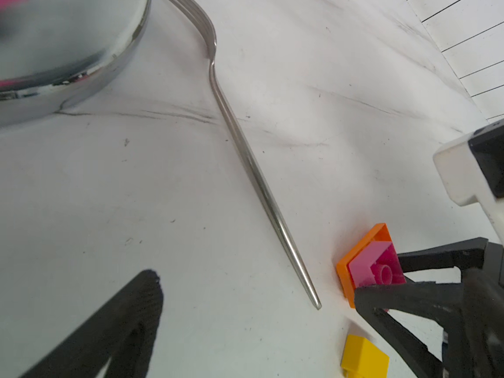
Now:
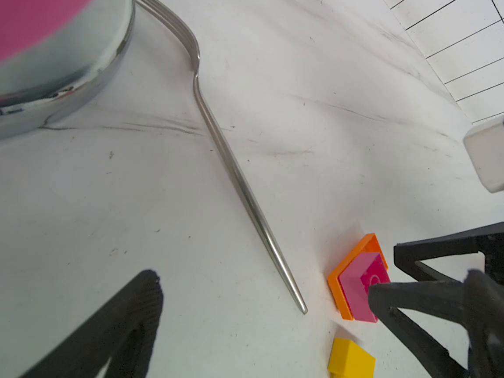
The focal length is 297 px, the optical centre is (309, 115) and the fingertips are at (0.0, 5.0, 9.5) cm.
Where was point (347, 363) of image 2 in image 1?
[361, 360]
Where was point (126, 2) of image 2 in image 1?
out of view
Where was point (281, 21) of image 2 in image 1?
[297, 9]
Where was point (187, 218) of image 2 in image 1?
[202, 209]
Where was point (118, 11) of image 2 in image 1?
out of view
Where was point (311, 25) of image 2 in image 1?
[328, 14]
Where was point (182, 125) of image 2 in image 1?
[197, 114]
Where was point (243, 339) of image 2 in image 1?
[256, 333]
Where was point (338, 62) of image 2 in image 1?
[354, 53]
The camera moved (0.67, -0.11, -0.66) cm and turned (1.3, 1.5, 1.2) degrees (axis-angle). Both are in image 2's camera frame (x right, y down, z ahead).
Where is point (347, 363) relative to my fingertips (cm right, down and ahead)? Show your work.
Match in image 1: (361, 360)
Lens distortion: small
Without the rotation = (361, 360) rotated by (-1.3, -1.5, -1.2) degrees = (359, 369)
Disparity in x = 359 − 347 = 12 px
Pixels from centre = 359 − 309 = 50 px
Depth = (focal length × move right − pixels from centre × move ahead) ÷ disparity = (297 × 0.67 − 50 × (-0.66)) ÷ 12 = (198.99 − (-33)) ÷ 12 = 231.99 ÷ 12 = 19.3 cm
Right of the camera ≈ 2.5 cm
Down from the camera ≈ 15.1 cm
Offset = (right, down, depth) − fingertips = (2.5, 15.1, 19.3) − (0.0, 5.0, 9.5) = (2.5, 10.1, 9.8) cm
Between the fingers? no
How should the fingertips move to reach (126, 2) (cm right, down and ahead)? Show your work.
Match in image 1: out of view, so can't triangulate
Depth ≈ 16.1 cm
Right of the camera ≈ -10.0 cm
Down from the camera ≈ -5.8 cm
Offset = (right, down, depth) − fingertips = (-10.0, -5.8, 16.1) − (0.0, 5.0, 9.5) = (-10.0, -10.8, 6.6) cm
Between the fingers? no
